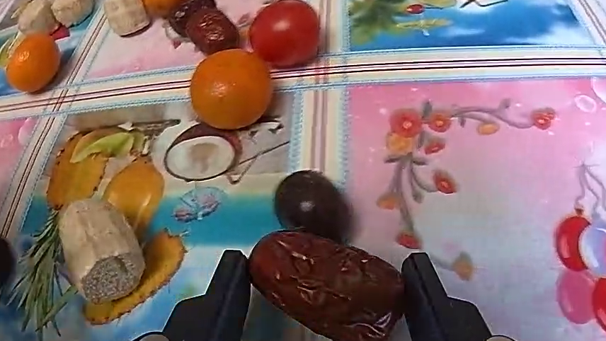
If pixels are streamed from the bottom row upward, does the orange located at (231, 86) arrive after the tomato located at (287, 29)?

No

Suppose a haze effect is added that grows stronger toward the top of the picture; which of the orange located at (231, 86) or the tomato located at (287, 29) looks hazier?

The tomato

